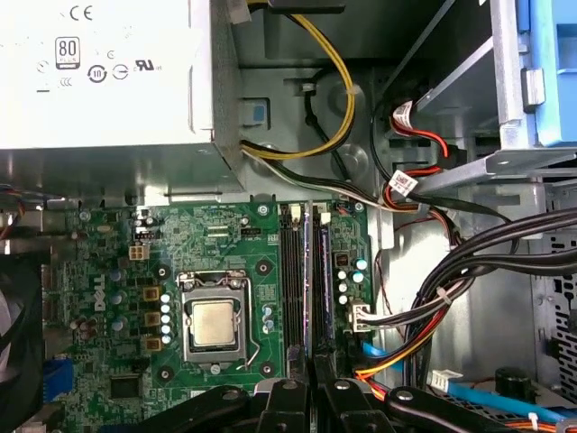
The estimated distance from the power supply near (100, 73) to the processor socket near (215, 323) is 7 in.
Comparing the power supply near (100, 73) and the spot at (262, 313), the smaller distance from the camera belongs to the power supply near (100, 73).
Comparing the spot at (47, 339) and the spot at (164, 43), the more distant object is the spot at (47, 339).
